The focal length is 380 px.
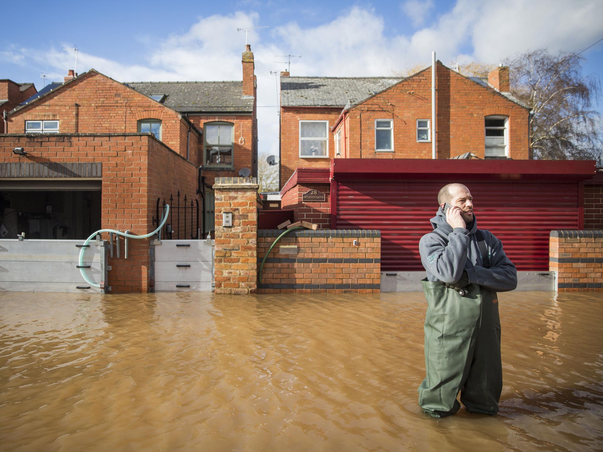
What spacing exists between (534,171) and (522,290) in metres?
2.65

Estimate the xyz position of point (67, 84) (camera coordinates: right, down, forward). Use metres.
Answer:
(-10.49, -6.32, 17.17)

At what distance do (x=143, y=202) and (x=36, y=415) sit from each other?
18.1 feet

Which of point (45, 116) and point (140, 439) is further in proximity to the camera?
point (45, 116)

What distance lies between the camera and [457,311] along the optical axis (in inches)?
110

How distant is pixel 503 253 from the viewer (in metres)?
3.08

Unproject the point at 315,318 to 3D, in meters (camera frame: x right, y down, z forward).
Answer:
(0.22, 1.46, 6.05)

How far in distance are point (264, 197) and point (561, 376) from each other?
1594 cm

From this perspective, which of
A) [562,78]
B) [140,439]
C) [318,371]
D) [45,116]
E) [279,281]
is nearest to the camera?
[140,439]

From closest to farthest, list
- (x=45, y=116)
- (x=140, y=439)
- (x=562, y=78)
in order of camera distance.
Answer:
1. (x=140, y=439)
2. (x=45, y=116)
3. (x=562, y=78)

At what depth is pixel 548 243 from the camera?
29.5 feet

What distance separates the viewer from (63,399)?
333 centimetres

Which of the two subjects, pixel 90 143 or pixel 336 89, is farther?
pixel 336 89

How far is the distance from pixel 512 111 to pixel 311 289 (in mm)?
13919

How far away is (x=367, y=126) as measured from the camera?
16.2m

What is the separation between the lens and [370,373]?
3.98m

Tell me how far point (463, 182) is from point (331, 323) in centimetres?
517

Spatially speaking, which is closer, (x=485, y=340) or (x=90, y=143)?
(x=485, y=340)

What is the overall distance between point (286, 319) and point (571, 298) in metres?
6.00

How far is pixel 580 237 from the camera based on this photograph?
8.48 meters

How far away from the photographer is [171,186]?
10133 mm

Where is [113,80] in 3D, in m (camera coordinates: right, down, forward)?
(-8.45, -6.54, 17.20)

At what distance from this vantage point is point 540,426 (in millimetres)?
2961
